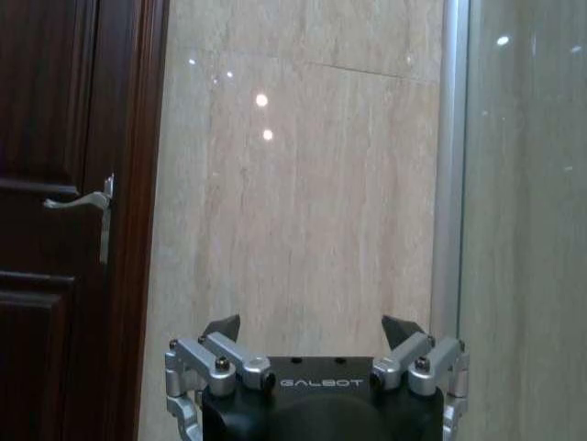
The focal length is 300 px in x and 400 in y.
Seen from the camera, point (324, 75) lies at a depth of 0.55 m.
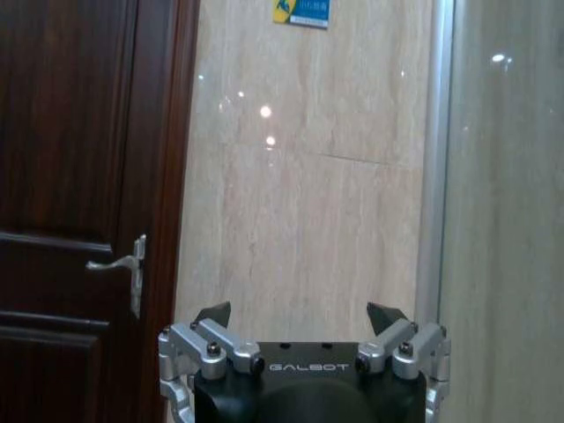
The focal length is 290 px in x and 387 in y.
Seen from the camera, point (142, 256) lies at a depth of 0.68 m.
